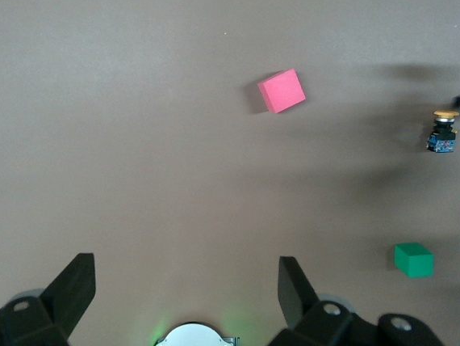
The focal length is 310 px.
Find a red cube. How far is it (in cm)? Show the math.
Location: (282, 91)
Endpoints: (264, 99), (300, 83)
Apparent size = sqrt((300 - 264)^2 + (99 - 83)^2) = 39 px
Physical size ≈ 6.9 cm
Depth = focal length * physical size / apparent size = 310 * 6.9 / 39 = 54.8 cm
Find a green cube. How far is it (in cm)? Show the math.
Location: (413, 260)
Endpoints: (414, 242), (414, 277)
Apparent size = 277 - 242 = 35 px
Physical size ≈ 7.2 cm
Depth = focal length * physical size / apparent size = 310 * 7.2 / 35 = 63.8 cm
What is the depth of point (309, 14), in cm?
57.9
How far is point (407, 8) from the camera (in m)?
0.58
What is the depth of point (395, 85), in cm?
60.7
